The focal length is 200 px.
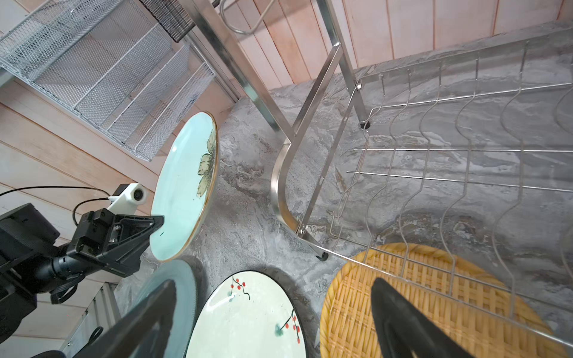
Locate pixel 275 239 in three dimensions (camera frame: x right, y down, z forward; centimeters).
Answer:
(0.5, 10.2, 34.3)

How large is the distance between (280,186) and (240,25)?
1.802ft

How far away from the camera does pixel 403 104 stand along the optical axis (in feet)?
1.11

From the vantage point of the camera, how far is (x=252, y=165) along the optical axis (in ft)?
1.62

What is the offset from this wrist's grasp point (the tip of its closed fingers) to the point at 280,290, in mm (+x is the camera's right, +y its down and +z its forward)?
(12, 94, 175)

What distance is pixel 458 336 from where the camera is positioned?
171 millimetres

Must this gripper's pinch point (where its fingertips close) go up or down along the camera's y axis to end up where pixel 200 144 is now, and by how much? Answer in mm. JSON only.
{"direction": "up", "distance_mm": 95}

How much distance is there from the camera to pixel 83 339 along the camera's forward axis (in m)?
0.50

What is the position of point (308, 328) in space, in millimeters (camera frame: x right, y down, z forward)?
(44, 176, 246)

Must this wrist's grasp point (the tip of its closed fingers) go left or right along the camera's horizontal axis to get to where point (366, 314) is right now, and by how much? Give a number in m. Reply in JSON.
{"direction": "right", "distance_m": 0.102}

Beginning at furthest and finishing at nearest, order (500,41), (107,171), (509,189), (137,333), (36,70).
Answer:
1. (107,171)
2. (36,70)
3. (500,41)
4. (509,189)
5. (137,333)

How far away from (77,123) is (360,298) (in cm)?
72.2

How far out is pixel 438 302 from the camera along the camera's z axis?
0.616 feet

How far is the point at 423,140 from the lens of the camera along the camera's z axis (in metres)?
0.29

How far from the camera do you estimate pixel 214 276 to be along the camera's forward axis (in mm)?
374

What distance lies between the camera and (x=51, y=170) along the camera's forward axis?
1.636 feet

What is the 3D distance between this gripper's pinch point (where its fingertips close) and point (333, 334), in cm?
17.5

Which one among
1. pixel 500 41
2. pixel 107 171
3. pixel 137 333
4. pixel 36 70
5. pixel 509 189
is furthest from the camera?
pixel 107 171

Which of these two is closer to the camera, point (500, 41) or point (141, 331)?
point (141, 331)

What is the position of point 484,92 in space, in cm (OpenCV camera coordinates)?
(29.5, -10.9, 27.8)

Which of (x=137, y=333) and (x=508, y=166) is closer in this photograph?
(x=137, y=333)

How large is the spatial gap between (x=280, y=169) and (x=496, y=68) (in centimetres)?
35.1

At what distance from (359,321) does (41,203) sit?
2.381 ft

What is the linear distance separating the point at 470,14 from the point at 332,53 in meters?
0.27

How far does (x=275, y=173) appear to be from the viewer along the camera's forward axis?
0.685 feet

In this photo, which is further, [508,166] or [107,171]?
[107,171]

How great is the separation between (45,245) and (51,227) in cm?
2.6
